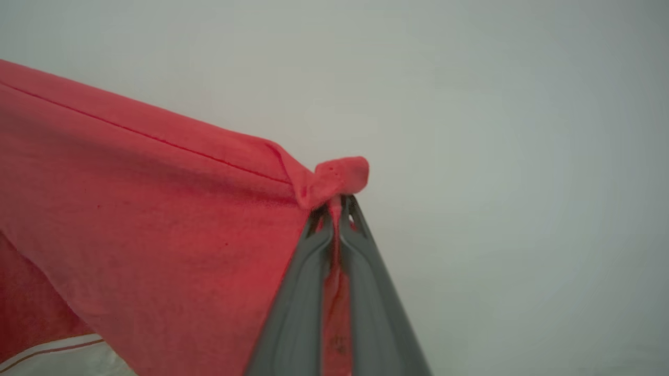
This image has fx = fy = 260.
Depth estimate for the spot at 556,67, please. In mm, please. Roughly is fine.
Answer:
about 220 millimeters
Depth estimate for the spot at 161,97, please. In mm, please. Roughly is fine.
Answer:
about 284 millimeters
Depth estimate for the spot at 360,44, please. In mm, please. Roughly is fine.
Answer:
about 240 millimeters
